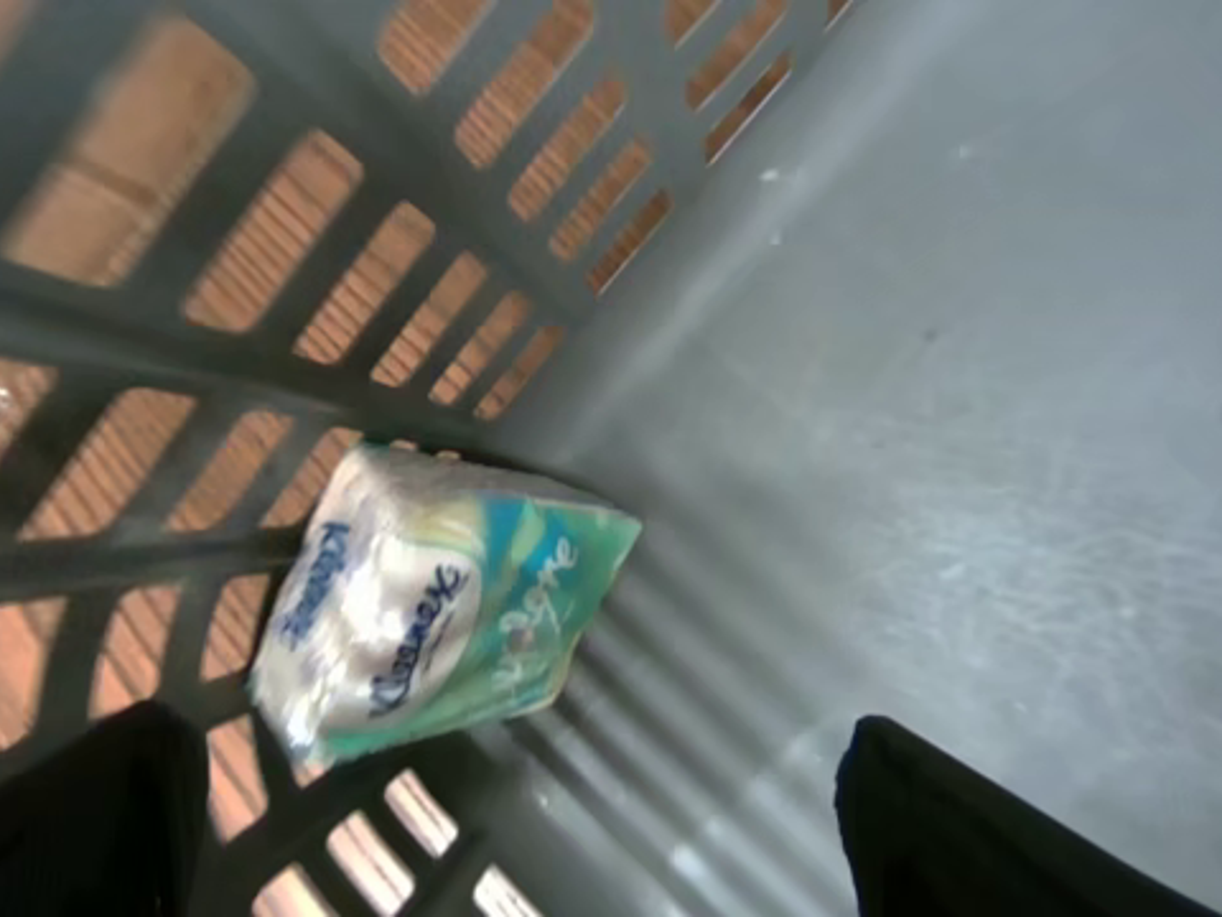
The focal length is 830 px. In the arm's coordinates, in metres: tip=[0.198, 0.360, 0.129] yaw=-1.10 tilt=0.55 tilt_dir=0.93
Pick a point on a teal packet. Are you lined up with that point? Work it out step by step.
Teal packet: at (464, 556)
Going straight down, the gripper lands at: (629, 617)
Offset right in the picture: about -0.020 m
Offset up in the picture: about 0.019 m
Picture right, in the arm's axes = (cos(yaw), sin(yaw)) = (cos(-1.10), sin(-1.10)) = (0.454, -0.891)
Picture up, in the arm's axes = (-sin(yaw), cos(yaw)) = (0.891, 0.454)
Move = offset right * picture right + offset up * picture up = -0.020 * (0.454, -0.891) + 0.019 * (0.891, 0.454) = (0.008, 0.026) m
Target = tip + move = (0.198, 0.360) + (0.008, 0.026) = (0.206, 0.386) m
Length of the move = sqrt(0.008^2 + 0.026^2) = 0.027 m
Lined up (within 0.02 m)? 0.027 >= 0.02, so no
